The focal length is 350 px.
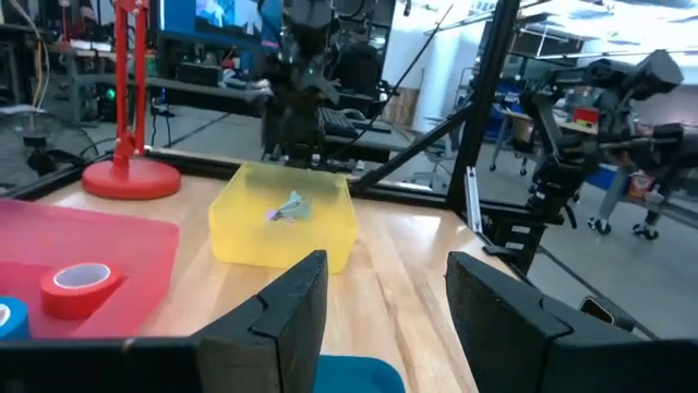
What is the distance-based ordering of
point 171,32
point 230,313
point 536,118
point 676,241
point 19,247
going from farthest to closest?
point 676,241
point 171,32
point 536,118
point 19,247
point 230,313

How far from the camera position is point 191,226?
1.709 feet

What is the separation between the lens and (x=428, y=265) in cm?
53.5

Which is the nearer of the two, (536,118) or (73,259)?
(73,259)

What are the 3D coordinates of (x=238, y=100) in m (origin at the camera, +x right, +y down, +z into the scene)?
(-0.339, -0.295, 1.051)

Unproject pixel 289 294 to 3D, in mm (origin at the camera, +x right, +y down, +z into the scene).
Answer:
(-13, 20, 75)

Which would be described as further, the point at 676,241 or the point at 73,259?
the point at 676,241

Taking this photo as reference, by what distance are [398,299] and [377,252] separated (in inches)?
4.67

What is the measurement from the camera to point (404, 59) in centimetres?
494.9

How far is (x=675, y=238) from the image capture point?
163.14 inches

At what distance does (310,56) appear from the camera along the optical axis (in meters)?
0.564

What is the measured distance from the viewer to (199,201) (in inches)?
23.93

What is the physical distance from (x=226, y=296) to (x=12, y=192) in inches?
14.31

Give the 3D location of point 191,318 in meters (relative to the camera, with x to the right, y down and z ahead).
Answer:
(-0.156, 0.115, 0.342)

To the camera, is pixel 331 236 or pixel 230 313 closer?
pixel 230 313

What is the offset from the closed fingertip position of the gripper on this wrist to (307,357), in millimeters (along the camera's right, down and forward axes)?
(-20, 16, -31)

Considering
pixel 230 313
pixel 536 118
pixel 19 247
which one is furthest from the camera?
pixel 536 118

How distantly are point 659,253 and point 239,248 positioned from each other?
4571 mm

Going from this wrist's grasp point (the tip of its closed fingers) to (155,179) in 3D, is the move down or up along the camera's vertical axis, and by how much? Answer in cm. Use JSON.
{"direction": "up", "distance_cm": 5.4}

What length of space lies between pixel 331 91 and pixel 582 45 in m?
5.171

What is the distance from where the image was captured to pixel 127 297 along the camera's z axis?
28.3cm

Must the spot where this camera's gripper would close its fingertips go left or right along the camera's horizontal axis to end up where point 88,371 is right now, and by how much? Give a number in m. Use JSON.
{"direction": "left", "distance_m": 0.037}

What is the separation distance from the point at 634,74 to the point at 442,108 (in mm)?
4639

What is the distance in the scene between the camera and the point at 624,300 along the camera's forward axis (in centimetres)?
251.5

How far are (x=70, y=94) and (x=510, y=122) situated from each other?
5.931 metres

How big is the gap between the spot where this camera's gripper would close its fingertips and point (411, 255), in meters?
0.457

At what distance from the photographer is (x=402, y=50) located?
4.915 m
